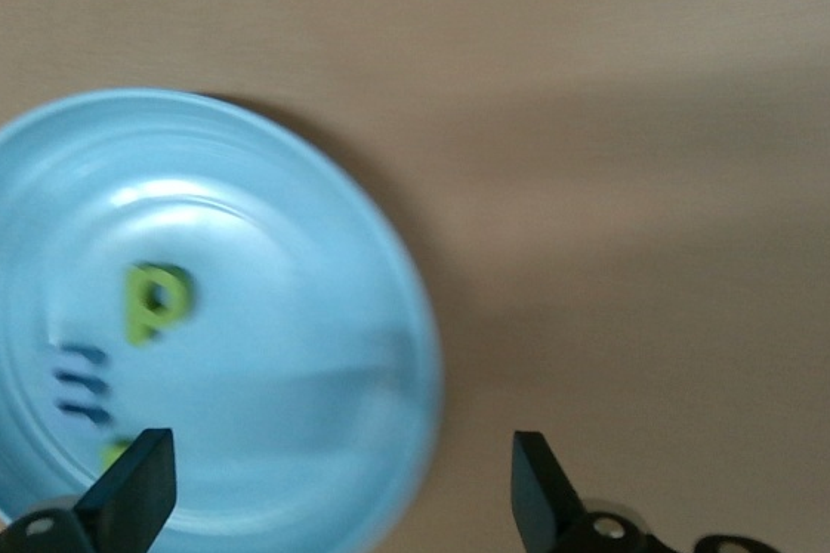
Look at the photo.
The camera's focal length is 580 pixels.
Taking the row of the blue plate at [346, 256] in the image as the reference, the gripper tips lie below it.
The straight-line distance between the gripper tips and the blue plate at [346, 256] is 2.9 inches.
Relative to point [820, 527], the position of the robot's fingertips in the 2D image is higher.
